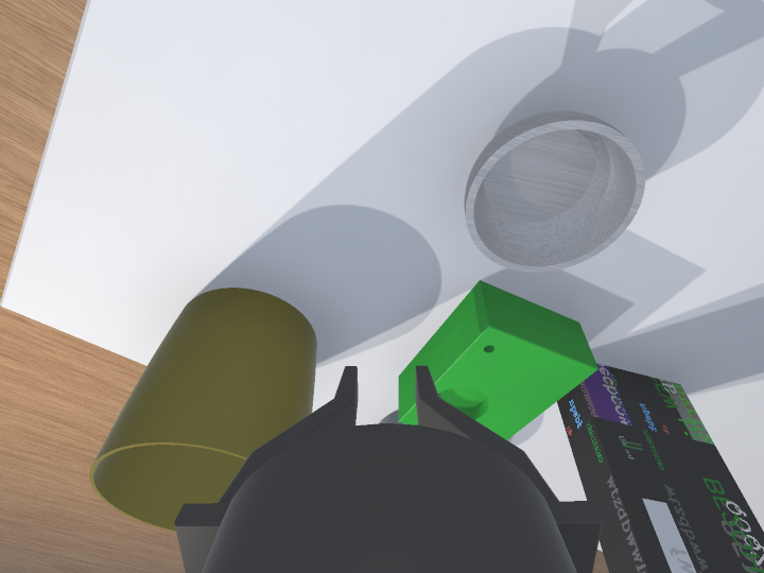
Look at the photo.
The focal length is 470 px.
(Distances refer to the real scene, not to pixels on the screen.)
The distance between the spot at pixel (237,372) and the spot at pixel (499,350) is 13.6 centimetres.
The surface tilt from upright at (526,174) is 90 degrees.
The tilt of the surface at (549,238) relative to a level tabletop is 67 degrees.
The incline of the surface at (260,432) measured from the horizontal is 89 degrees.
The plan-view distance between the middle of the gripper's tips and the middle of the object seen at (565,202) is 7.5 centimetres.
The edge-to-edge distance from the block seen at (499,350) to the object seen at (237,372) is 5.7 centimetres.
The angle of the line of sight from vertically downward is 41 degrees.
